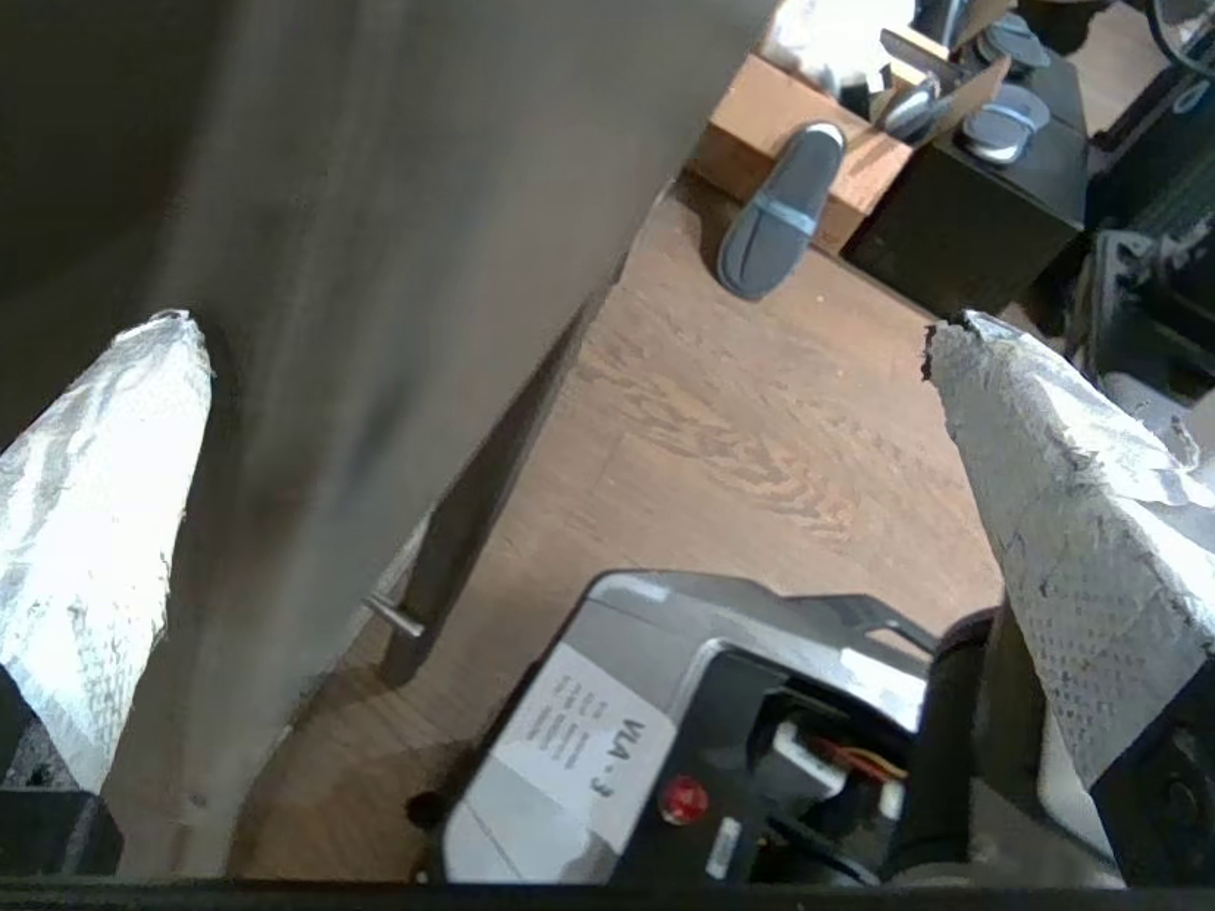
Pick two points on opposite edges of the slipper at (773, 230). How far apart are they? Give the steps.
Real size ≈ 27.8 cm
Edges: (732, 293), (839, 131)
Size in the image = √((839 - 732)² + (293 - 131)²) = 194 px
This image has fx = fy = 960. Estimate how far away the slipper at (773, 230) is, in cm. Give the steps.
Depth = focal length · real size / size in the image = 960 · 27.8 / 194 = 137.6 cm
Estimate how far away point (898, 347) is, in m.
1.50
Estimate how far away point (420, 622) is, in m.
0.78
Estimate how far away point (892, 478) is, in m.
1.29
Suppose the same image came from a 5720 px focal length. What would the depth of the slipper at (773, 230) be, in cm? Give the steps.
Depth = focal length · real size / size in the image = 5720 · 27.8 / 194 = 819.7 cm
